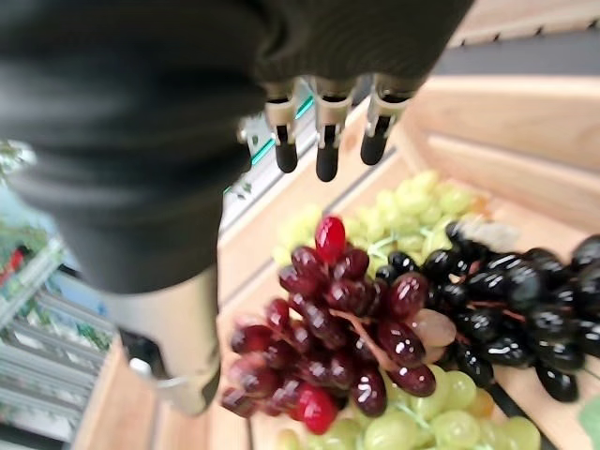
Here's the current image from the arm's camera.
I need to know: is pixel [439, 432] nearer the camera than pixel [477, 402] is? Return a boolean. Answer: true
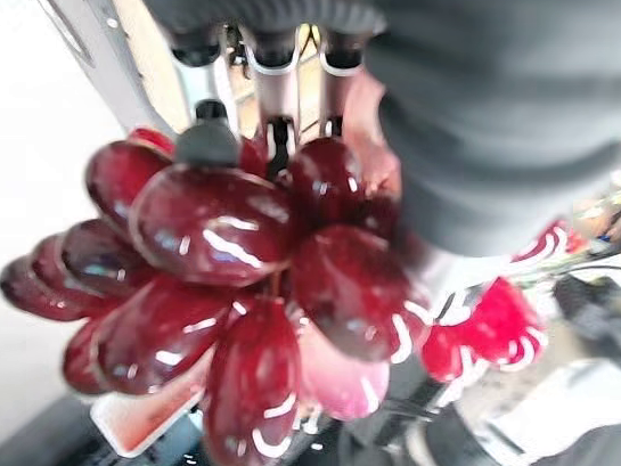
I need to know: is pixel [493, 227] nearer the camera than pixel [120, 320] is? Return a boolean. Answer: true
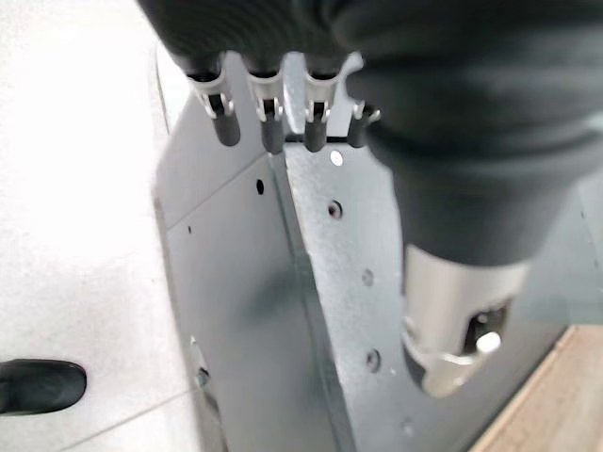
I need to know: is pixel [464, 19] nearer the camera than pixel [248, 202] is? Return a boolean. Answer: true
